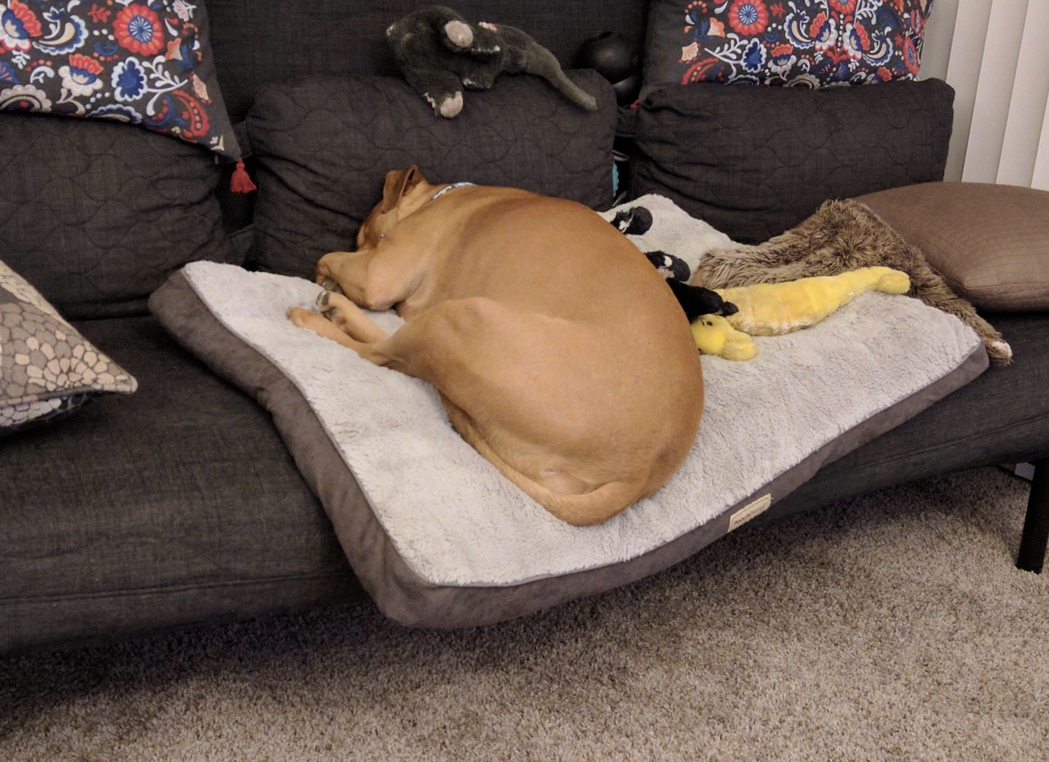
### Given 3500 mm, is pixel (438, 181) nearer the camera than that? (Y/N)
Y

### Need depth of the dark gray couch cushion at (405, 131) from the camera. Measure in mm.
2203 mm

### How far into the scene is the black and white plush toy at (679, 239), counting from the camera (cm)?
229.8 cm

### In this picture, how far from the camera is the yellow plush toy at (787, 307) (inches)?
79.7 in

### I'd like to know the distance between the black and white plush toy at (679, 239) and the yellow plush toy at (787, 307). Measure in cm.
32.6 cm

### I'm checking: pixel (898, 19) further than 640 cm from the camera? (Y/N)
N

